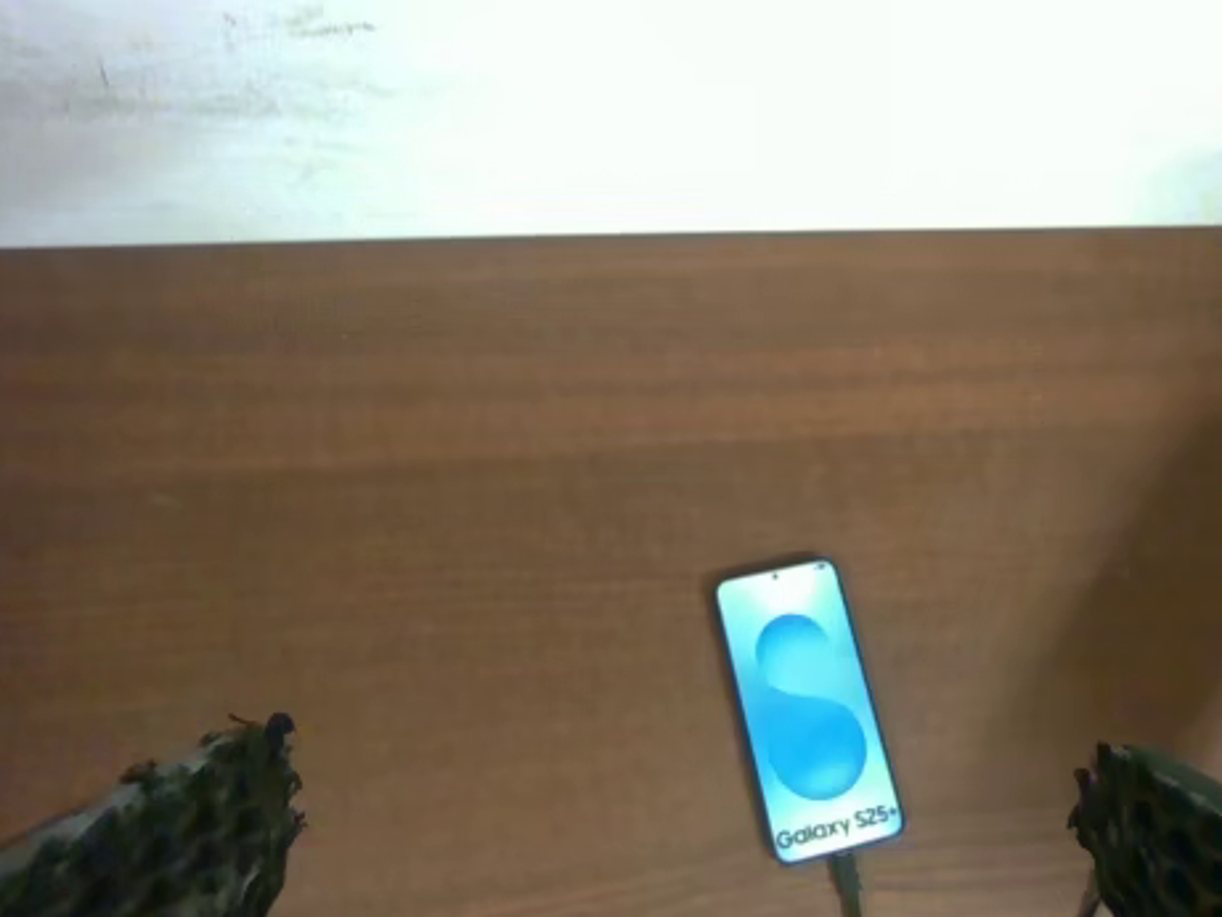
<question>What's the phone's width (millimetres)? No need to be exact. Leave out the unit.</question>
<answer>74</answer>
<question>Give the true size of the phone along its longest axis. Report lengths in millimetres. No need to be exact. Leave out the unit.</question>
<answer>157</answer>
